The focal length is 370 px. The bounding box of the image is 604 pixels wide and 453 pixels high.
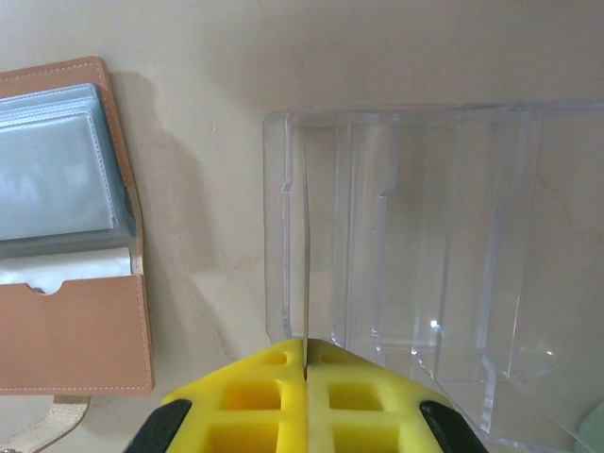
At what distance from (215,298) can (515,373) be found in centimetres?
14.8

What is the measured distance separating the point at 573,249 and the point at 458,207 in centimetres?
5.2

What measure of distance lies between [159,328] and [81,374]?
0.044m

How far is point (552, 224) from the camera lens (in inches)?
6.16

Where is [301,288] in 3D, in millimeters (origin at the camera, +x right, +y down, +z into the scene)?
(1, 30, 179)

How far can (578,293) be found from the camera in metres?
0.161

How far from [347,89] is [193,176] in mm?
80

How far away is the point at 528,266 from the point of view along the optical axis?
162 millimetres

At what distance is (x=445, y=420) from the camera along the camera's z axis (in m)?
0.057

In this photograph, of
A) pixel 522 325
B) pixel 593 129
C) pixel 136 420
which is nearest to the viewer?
pixel 593 129

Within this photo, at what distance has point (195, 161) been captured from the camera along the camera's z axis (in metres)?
0.173

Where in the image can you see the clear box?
(435, 264)

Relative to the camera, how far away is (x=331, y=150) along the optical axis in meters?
0.164

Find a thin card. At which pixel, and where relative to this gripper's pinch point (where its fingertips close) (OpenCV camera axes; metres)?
(307, 245), offset (0.002, -0.025, 0.079)

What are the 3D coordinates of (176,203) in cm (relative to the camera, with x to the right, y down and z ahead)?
(-6.0, -1.1, 17.8)

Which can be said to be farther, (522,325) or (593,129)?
(522,325)

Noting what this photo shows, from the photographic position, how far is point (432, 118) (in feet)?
0.507

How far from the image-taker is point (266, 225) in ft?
0.572

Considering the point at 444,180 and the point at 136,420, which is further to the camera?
the point at 136,420
